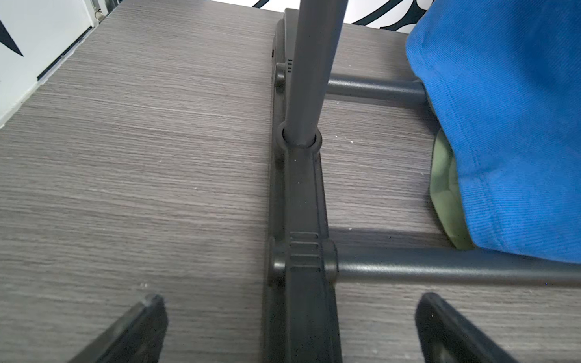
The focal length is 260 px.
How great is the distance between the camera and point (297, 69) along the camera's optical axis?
13.6cm

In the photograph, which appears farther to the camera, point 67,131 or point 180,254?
point 67,131

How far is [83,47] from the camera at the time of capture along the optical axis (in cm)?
26.7

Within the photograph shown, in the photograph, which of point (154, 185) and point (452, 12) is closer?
point (154, 185)

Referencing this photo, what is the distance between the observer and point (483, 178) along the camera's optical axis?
0.189m

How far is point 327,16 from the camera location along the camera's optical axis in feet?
0.367

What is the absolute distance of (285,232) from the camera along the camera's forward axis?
139 mm

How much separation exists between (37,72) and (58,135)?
6.37 inches

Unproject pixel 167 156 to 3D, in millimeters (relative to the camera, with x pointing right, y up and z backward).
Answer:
(-97, 19, -205)

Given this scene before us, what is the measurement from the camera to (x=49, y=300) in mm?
142

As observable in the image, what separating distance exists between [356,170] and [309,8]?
138mm

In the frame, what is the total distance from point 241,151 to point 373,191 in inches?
4.38

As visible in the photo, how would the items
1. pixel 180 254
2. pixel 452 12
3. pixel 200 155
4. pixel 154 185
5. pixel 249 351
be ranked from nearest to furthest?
pixel 249 351 < pixel 180 254 < pixel 154 185 < pixel 200 155 < pixel 452 12

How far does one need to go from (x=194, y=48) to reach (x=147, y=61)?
54mm

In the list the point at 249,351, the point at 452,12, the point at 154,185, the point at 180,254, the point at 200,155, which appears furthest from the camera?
the point at 452,12

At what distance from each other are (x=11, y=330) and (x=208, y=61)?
0.823ft

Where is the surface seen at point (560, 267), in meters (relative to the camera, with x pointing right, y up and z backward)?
(0.159, -0.047, -0.163)

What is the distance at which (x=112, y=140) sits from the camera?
207 millimetres

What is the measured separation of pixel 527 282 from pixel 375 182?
4.15 inches

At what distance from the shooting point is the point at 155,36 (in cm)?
29.7

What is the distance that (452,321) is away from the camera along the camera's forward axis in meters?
0.078

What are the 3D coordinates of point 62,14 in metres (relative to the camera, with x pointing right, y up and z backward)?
(-0.285, 0.195, -0.309)
